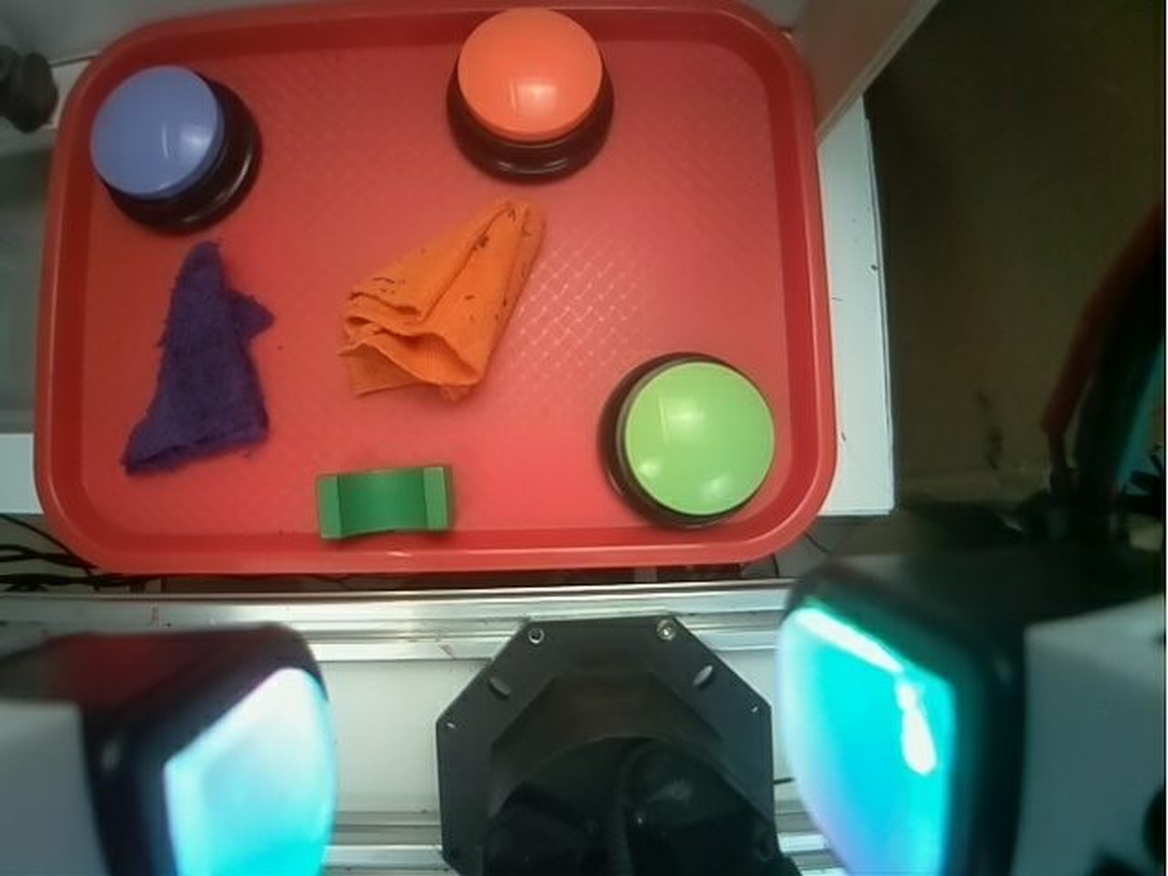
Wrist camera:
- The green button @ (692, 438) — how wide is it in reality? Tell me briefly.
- The green button @ (692, 438) is approximately 7.2 centimeters in width.
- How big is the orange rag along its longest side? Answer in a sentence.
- In the real world, the longest dimension of the orange rag is about 10.3 centimeters.
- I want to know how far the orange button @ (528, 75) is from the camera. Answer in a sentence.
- The distance between the lens and the orange button @ (528, 75) is 28.2 centimeters.
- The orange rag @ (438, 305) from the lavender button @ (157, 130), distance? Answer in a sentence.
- The orange rag and the lavender button @ (157, 130) are 18.4 centimeters apart.
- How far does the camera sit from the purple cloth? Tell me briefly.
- The purple cloth sits 29.4 centimeters from the camera.
